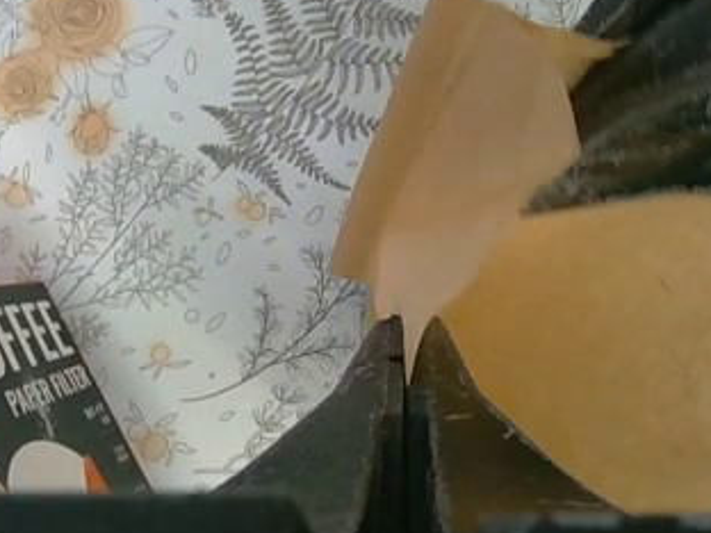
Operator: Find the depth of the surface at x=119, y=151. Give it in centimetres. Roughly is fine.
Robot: 42 cm
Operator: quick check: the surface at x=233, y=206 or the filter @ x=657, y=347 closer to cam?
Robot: The filter @ x=657, y=347
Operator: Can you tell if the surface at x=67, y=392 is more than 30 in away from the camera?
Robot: No
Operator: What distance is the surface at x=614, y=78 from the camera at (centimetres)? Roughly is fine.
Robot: 12 cm
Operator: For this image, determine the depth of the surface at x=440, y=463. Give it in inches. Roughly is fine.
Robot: 3 in
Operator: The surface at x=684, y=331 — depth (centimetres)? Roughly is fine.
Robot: 16 cm
